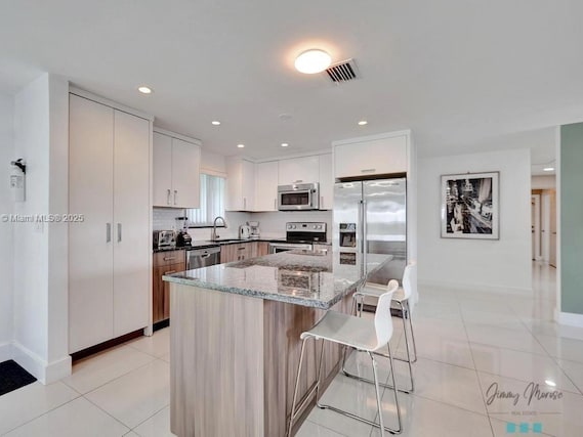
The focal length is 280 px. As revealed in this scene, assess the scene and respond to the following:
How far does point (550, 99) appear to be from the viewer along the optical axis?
2.75 metres

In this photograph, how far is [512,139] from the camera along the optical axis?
13.6 ft

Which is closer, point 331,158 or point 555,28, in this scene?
point 555,28

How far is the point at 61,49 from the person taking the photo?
176 centimetres

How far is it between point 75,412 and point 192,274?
1.24 m

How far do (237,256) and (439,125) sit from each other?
3.24 meters

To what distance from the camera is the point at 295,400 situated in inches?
59.6

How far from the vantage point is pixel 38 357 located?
209 cm

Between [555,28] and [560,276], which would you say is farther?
[560,276]

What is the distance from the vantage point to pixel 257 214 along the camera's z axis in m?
5.51

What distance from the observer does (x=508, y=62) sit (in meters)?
2.08

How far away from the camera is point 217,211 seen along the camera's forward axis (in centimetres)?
477

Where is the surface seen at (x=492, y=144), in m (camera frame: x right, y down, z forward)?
(3.08, -1.14, 4.41)

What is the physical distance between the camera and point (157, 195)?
130 inches

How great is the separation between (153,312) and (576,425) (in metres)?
3.46

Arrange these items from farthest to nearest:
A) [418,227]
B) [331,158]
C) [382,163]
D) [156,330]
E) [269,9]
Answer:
1. [418,227]
2. [331,158]
3. [382,163]
4. [156,330]
5. [269,9]

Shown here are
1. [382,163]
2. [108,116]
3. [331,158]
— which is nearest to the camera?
[108,116]

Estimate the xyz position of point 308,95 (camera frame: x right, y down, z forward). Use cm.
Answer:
(15, -113, 255)

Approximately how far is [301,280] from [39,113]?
2.49 m

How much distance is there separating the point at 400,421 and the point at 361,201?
2602 millimetres

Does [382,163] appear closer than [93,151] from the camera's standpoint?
No

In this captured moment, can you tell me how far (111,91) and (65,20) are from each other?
2.90ft

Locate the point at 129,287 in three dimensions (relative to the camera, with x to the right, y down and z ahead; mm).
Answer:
(-1621, 685, 2669)
